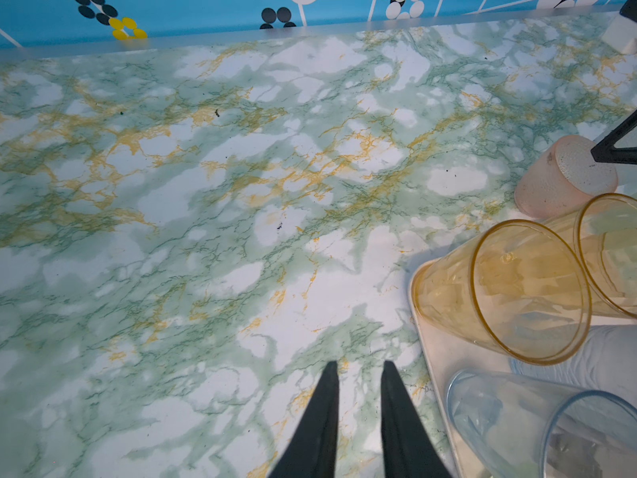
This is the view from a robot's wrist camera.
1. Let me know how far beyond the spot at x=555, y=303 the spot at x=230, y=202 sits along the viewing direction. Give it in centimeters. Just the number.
14.9
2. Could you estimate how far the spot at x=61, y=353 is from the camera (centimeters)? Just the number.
28.8
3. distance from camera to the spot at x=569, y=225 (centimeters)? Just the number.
16.4
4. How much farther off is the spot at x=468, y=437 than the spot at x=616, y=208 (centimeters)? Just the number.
4.9
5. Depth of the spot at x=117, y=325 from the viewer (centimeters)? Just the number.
29.2
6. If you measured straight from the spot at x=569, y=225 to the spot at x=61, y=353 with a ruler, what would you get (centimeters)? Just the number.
43.3
